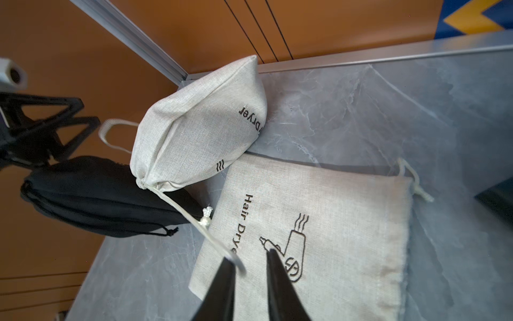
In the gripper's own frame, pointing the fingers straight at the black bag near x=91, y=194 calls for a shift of 0.20 m left and 0.05 m down.
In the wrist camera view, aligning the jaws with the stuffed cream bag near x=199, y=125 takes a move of 0.06 m left and 0.02 m up.
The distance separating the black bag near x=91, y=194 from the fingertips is 0.23 m.
